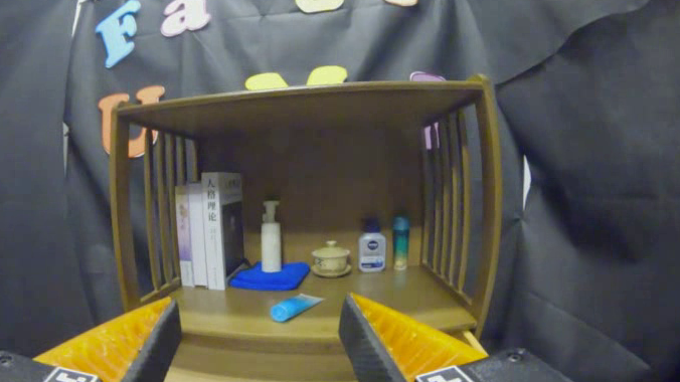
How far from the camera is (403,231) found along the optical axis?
0.723 metres

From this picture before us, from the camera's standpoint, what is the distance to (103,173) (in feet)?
3.317

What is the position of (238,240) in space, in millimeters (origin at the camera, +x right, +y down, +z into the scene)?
(-225, 132, 703)

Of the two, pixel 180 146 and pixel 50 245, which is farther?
pixel 50 245

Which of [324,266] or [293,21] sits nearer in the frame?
[324,266]

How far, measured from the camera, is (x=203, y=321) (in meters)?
0.436

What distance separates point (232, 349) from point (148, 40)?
1.349 m

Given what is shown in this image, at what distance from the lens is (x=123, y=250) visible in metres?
0.391

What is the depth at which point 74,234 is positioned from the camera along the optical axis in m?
0.977

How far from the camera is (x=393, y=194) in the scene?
747 mm

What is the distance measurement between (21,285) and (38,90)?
0.879m

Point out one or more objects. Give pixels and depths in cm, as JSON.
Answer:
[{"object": "slim teal bottle", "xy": [399, 243], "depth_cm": 73.2}, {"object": "white pump bottle", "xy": [271, 237], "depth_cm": 69.8}, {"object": "blue cloth", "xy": [269, 276], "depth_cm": 63.7}, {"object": "small lidded cup", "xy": [332, 257], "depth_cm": 67.0}, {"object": "blue tube", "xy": [295, 308], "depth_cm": 48.4}]

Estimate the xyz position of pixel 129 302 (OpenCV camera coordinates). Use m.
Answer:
(-0.312, 0.207, 0.395)

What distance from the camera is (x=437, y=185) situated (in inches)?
25.26

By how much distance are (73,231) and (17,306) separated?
463 mm

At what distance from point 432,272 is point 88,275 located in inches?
50.96

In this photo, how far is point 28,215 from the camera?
0.742 meters

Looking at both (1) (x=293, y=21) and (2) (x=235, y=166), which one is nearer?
(2) (x=235, y=166)
